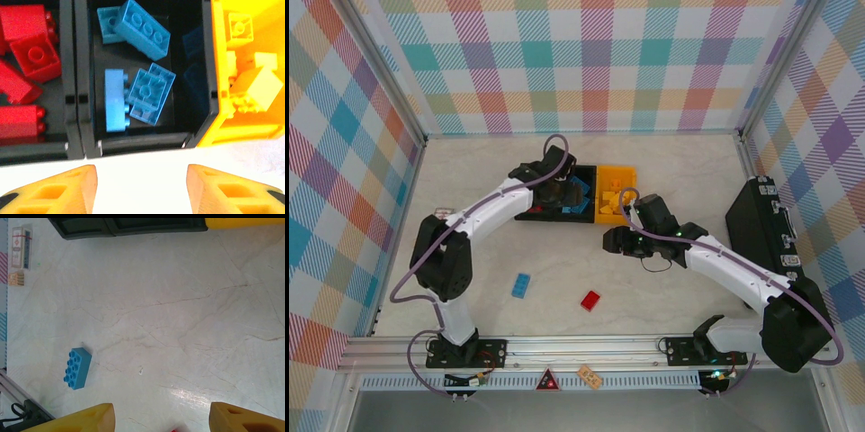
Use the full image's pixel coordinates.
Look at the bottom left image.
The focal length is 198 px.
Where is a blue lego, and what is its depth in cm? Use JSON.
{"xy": [77, 367], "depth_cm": 31.5}
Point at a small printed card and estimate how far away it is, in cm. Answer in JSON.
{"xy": [20, 240], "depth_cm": 42.9}
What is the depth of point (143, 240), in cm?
24.7
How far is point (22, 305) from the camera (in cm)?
48.4
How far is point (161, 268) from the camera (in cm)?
23.3
